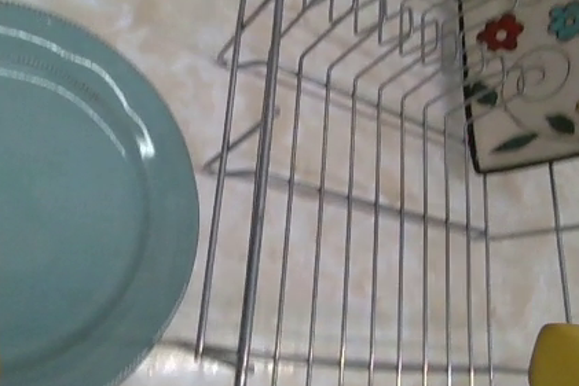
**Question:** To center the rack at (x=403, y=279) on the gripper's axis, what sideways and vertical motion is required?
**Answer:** right 11.2 cm, down 20.8 cm

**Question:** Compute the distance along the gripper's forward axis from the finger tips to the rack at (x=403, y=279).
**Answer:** 27.2 cm

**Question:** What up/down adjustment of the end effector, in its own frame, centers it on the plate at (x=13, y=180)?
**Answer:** down 6.9 cm

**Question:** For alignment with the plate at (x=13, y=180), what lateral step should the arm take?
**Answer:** left 13.4 cm

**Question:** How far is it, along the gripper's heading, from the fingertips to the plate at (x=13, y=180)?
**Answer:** 18.2 cm

